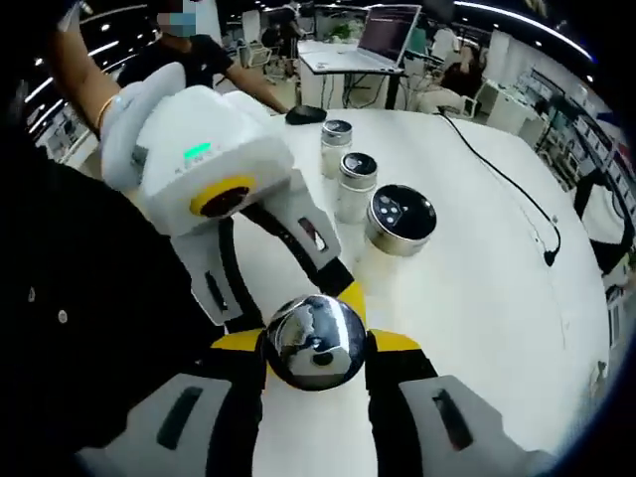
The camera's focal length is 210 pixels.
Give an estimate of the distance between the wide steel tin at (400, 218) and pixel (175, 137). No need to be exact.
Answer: 14 cm.
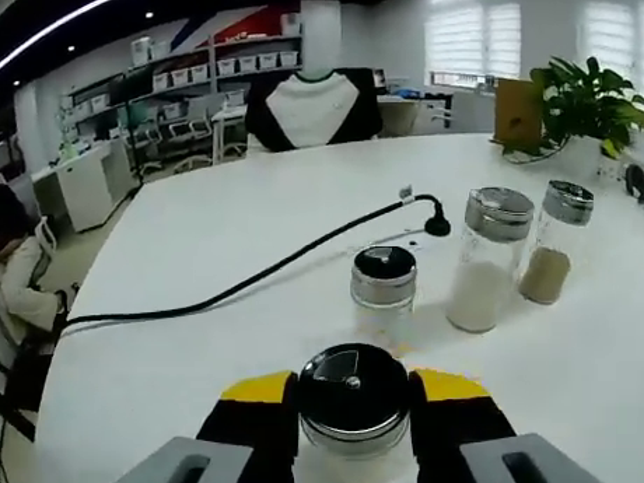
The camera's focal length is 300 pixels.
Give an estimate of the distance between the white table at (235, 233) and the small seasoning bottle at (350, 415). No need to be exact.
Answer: 38 cm.
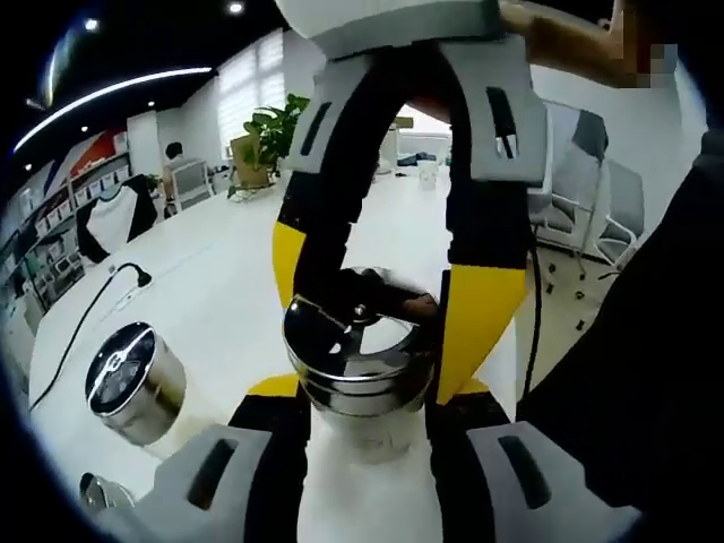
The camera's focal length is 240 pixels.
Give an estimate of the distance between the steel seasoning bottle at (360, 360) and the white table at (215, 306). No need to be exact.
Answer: 28 cm.
